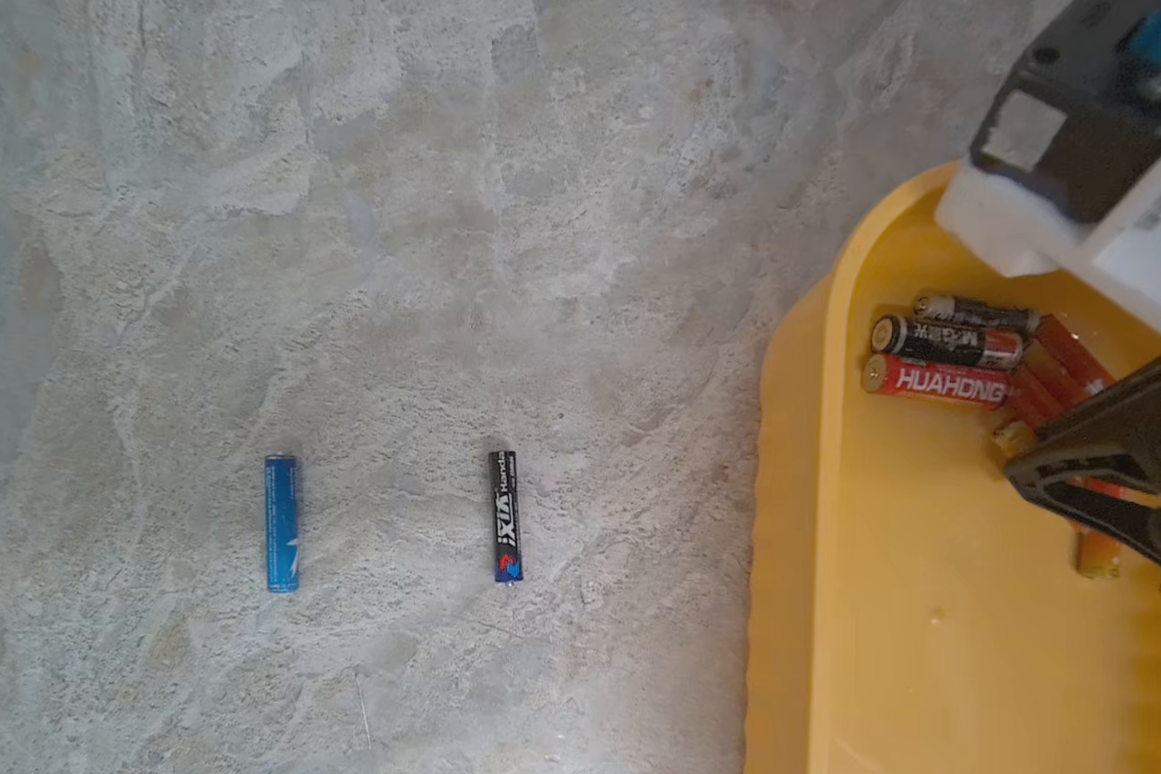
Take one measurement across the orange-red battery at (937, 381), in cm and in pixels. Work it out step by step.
True span ≈ 5.2 cm
Endpoints: (864, 371), (1007, 392)
Apparent span = √((1007 - 864)² + (392 - 371)²) = 145 px
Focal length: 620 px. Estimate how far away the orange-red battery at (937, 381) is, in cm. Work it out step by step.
Distance from the camera = focal length · true span / apparent span = 620 · 5.2 / 145 = 22.2 cm
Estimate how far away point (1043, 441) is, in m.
0.199
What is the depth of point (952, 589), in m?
0.220
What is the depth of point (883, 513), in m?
0.220
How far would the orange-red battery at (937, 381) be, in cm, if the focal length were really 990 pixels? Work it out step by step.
Distance from the camera = focal length · true span / apparent span = 990 · 5.2 / 145 = 35.5 cm
